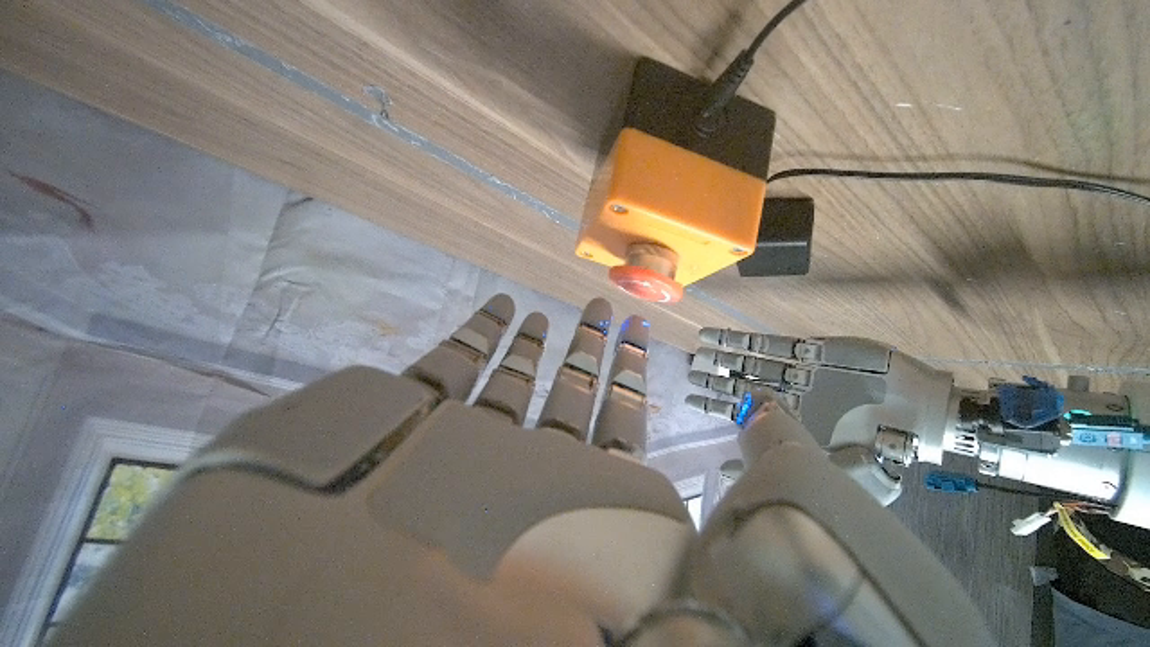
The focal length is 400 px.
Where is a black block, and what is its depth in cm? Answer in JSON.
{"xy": [775, 234], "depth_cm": 25.0}
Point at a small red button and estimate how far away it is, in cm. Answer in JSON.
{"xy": [649, 281], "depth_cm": 19.2}
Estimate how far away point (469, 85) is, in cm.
22.1
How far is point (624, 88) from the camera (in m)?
0.20
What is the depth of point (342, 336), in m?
0.49
